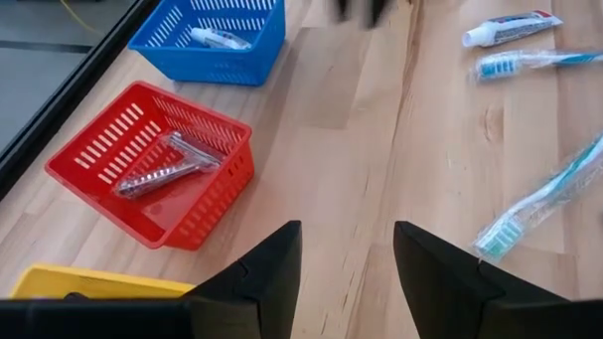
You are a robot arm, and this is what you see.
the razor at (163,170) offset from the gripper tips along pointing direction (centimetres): 19.4
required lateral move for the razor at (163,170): left
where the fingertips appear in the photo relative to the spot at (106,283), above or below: above
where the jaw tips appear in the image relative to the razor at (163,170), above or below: below
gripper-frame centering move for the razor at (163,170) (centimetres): 16.1 left / 3.8 down
